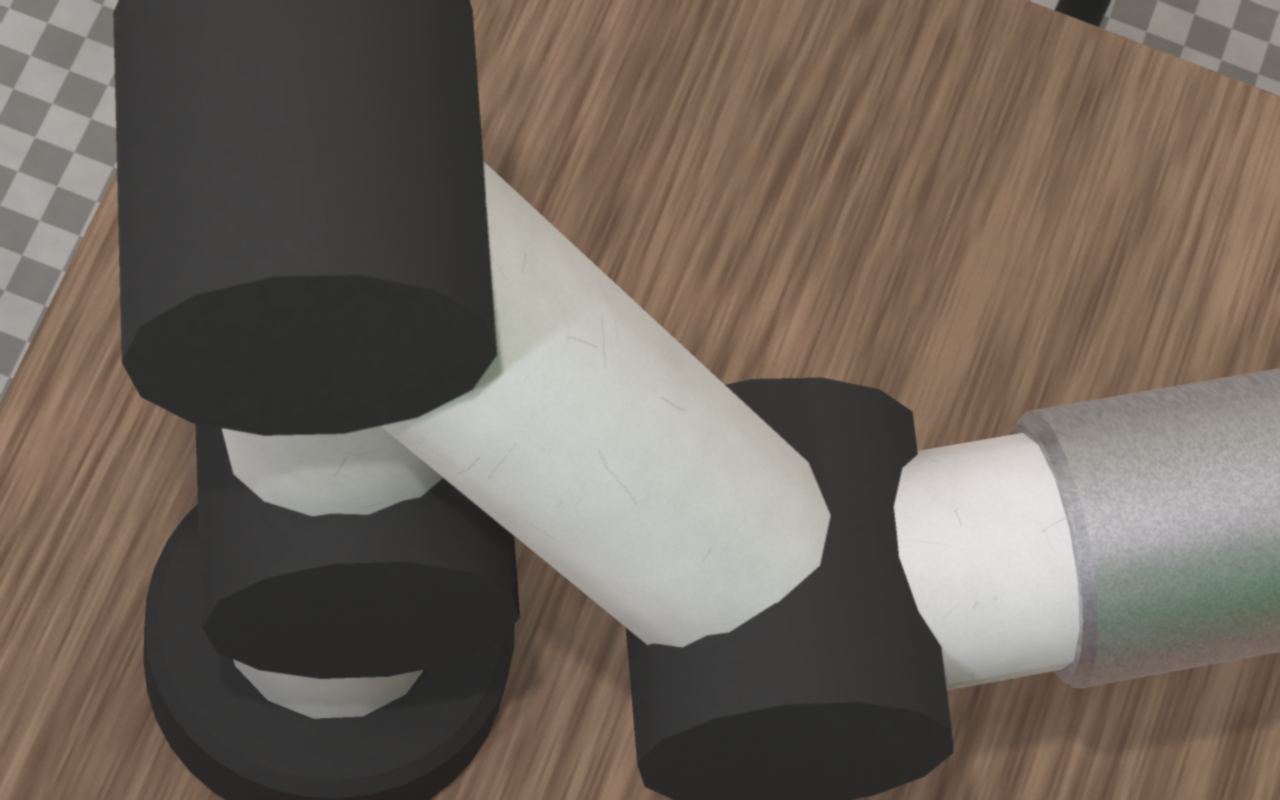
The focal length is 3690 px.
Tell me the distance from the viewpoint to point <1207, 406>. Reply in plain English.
About 94.0 centimeters from the camera.

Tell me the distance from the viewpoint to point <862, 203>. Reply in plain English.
About 116.8 centimeters from the camera.

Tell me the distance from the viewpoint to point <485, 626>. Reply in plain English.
About 94.5 centimeters from the camera.

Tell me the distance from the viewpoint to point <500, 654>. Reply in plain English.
About 105.0 centimeters from the camera.

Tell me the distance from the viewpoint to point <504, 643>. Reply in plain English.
About 105.2 centimeters from the camera.

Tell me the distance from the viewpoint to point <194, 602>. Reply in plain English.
About 104.4 centimeters from the camera.

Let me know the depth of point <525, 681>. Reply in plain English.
Close to 108.5 centimeters.

